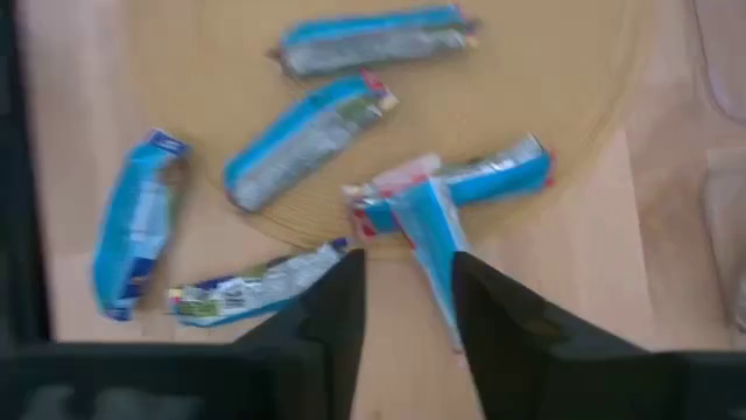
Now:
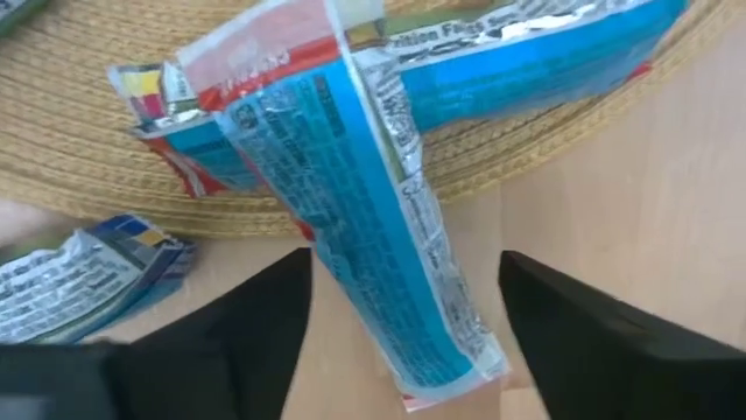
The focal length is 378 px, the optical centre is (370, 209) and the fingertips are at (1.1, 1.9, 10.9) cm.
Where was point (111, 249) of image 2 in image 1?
[334, 251]
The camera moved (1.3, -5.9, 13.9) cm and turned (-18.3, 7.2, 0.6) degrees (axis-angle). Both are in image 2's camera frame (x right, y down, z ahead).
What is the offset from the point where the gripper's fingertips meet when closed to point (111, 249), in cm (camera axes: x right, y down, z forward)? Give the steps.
In image 1: (334, 251)
Lens distortion: small
With the camera's turn undone = (334, 251) rotated by (18.3, -7.2, -0.6) degrees = (284, 129)
Parallax in x = 284 - 111 = 173 px
Pixels from centre = 284 - 370 = -86 px
Depth = (focal length * move right - pixels from centre * move ahead) / parallax = (378 * 1.3 - (-86) * 13.9) / 173 = (491.4 - (-1195.4)) / 173 = 1686.8 / 173 = 9.8 cm
Right of the camera = (x - centre x) * depth / focal length = (111 - 370) * 9.8 / 378 = -6.7 cm
Down from the camera = (y - centre y) * depth / focal length = (249 - 209) * 9.8 / 378 = 1.0 cm
Offset = (right, down, depth) - fingertips = (-6.7, 1.0, 9.8) - (1.1, 1.9, 10.9) = (-7.8, -0.9, -1.1) cm
Is that point where the fingertips would close? no
